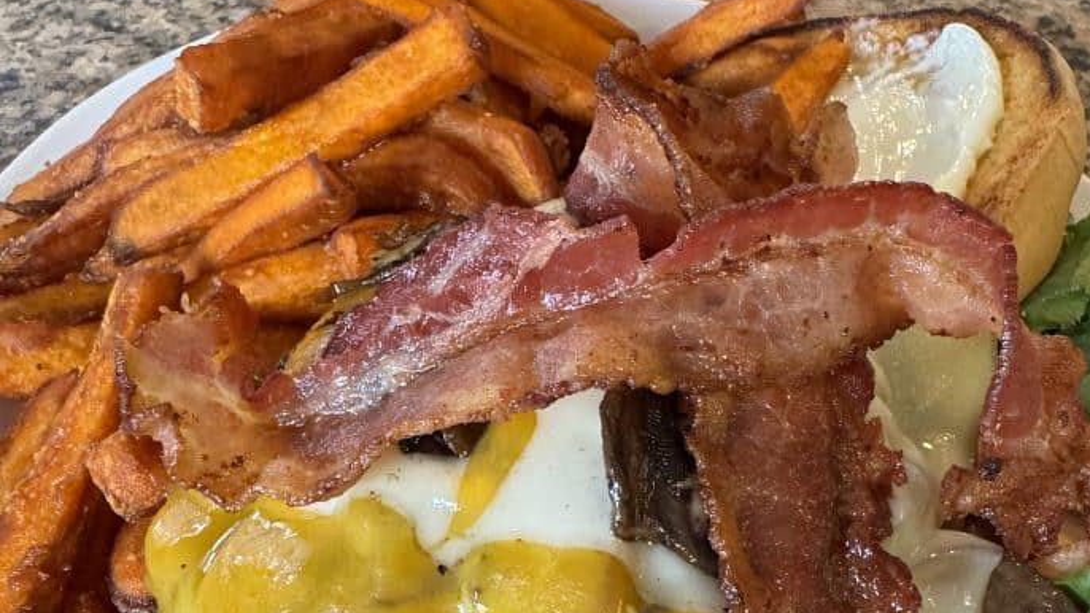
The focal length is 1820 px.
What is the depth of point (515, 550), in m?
0.274
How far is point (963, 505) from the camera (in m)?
0.301
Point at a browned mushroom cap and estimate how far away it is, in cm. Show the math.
Pixel: (653, 475)
Endpoints: (620, 385), (701, 569)
Size in pixels = √((701 − 620)² + (569 − 385)²) = 201 px
Real size ≈ 3.1 cm
Distance = focal length × real size / size in pixels = 1820 × 3.1 / 201 = 28.1 cm
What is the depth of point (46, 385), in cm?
32.9
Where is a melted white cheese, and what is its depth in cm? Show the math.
Pixel: (536, 504)
Endpoints: (374, 466), (715, 578)
Size in pixels = √((715 − 374)² + (578 − 466)²) = 359 px
Real size ≈ 5.5 cm
Distance = focal length × real size / size in pixels = 1820 × 5.5 / 359 = 27.9 cm
